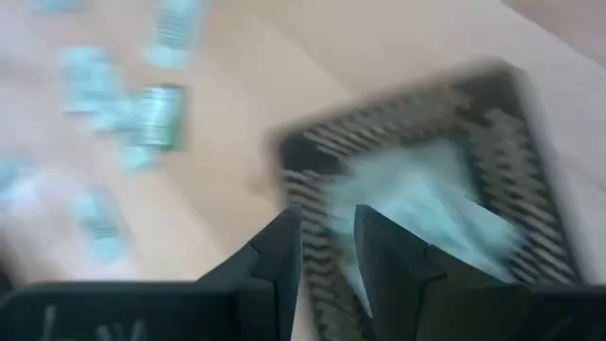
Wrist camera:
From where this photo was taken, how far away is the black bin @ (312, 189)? around 0.177m
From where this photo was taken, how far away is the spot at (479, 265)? around 0.146m
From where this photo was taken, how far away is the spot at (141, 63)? around 0.255m
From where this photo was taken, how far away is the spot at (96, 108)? around 0.268m
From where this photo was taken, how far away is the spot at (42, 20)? around 0.297m
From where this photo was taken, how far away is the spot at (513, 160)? around 0.133m
